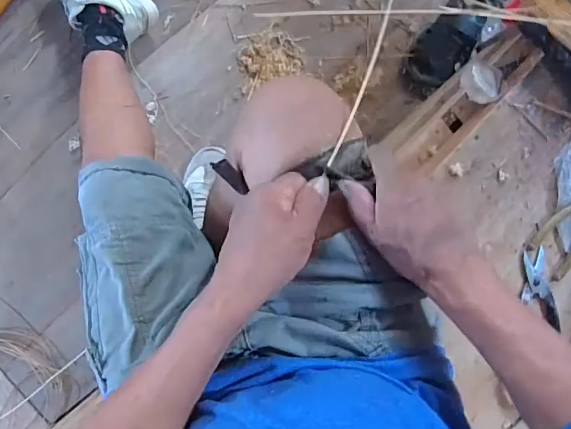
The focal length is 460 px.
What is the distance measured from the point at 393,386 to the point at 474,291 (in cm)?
9.8

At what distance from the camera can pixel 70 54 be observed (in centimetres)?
75.8

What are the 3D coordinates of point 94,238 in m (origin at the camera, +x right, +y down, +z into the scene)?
(-0.212, 0.026, 0.481)

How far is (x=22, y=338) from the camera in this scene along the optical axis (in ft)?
2.480

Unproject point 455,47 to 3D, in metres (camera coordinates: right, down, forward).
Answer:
(0.316, -0.305, 0.766)

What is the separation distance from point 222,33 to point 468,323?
0.653m

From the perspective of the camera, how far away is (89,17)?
64.8 cm

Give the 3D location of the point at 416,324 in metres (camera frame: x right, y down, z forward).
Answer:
(0.121, 0.098, 0.401)

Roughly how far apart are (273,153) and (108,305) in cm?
23.5

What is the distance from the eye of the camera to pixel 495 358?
1.025 ft

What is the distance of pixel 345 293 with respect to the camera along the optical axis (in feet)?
1.247

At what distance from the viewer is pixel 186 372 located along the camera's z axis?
1.024 feet

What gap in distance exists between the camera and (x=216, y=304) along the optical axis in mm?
317

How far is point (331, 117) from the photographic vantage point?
15.43 inches

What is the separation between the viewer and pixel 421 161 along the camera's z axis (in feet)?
1.923

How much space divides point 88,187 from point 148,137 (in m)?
0.146

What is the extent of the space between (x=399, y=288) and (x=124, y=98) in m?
0.458
